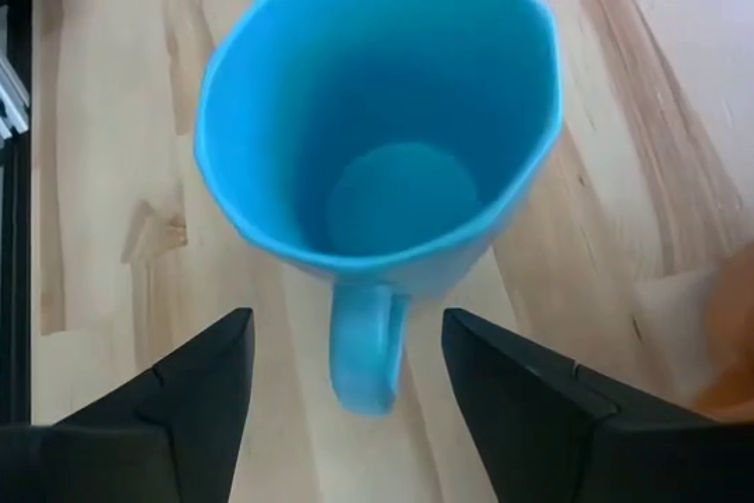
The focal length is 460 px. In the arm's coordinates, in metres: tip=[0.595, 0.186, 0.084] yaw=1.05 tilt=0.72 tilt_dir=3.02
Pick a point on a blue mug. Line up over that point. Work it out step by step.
Blue mug: at (383, 133)
Where the gripper would land: (360, 326)
Offset right in the image ~ 0.000 m
Offset up in the image ~ 0.078 m
Image right, in the arm's axes = (cos(yaw), sin(yaw)) = (cos(1.05), sin(1.05)) = (0.498, 0.867)
Image up, in the arm's axes = (-sin(yaw), cos(yaw)) = (-0.867, 0.498)
Move = offset right * image right + offset up * image up = 0.000 * (0.498, 0.867) + 0.078 * (-0.867, 0.498) = (-0.068, 0.039) m
New position = tip + move = (0.595, 0.186) + (-0.068, 0.039) = (0.527, 0.225) m
Distance to move = sqrt((-0.068)**2 + 0.039**2) = 0.078 m
Already lined up (within 0.02 m)? 0.078 >= 0.02, so no
